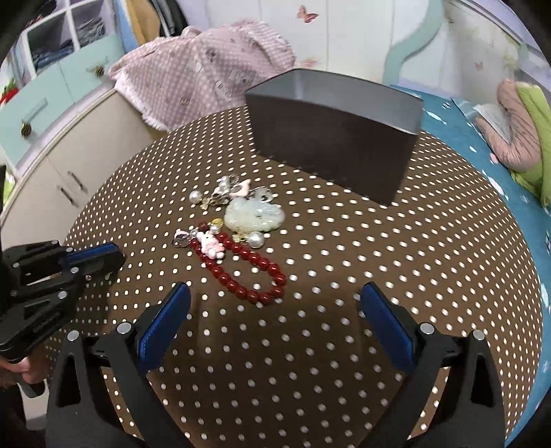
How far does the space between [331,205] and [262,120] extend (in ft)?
0.306

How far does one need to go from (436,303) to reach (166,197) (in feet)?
0.806

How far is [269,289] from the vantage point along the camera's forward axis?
0.129 meters

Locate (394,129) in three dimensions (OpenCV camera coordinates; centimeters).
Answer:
(7.3, -5.9, 10.6)

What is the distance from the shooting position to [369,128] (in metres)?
0.117

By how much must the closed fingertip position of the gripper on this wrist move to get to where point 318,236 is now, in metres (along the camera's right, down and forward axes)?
(0.029, -0.028, 0.020)

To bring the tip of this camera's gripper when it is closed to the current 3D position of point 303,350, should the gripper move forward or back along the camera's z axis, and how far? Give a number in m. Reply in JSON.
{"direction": "back", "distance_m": 0.024}

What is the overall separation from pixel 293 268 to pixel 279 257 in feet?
0.042

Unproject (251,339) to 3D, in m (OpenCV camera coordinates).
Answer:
(-0.014, 0.067, 0.112)

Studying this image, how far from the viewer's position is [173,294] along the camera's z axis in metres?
0.094

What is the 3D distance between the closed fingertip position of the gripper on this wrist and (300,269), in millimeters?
18

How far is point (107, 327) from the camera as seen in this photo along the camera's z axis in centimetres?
11.6

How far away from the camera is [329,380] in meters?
0.093

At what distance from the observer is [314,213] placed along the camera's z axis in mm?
160

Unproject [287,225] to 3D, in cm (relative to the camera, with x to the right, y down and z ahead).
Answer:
(0.9, 0.0, 15.6)

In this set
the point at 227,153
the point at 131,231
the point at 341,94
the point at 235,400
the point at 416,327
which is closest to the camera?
the point at 416,327

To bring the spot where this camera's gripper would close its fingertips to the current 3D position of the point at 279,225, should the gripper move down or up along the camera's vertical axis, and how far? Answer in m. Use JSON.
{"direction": "up", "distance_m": 0.036}

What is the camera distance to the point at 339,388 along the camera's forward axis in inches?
3.50

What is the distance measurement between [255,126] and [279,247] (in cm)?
11.3

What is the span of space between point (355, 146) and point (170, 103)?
2.702 feet

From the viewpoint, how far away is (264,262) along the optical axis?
13.5 centimetres

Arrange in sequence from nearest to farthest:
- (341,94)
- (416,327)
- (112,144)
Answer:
(416,327)
(341,94)
(112,144)

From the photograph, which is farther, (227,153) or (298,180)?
(227,153)

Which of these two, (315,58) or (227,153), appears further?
(315,58)

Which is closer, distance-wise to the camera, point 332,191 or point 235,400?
point 235,400

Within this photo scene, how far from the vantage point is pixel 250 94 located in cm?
15.3

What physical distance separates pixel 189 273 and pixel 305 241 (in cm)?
8.6
